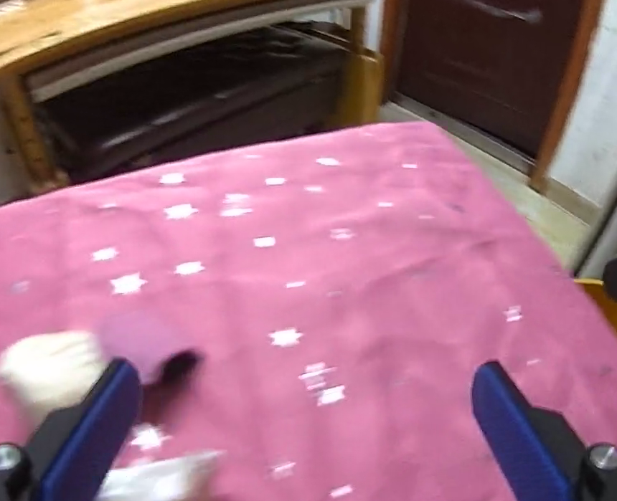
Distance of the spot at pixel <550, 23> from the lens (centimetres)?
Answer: 129.8cm
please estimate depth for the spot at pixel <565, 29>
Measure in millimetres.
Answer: 1267mm
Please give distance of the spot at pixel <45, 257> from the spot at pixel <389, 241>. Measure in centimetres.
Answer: 22.3cm
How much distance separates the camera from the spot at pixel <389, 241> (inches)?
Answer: 10.7in
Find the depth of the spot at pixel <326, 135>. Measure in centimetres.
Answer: 34.9cm
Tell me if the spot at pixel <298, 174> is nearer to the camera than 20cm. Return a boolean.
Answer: false
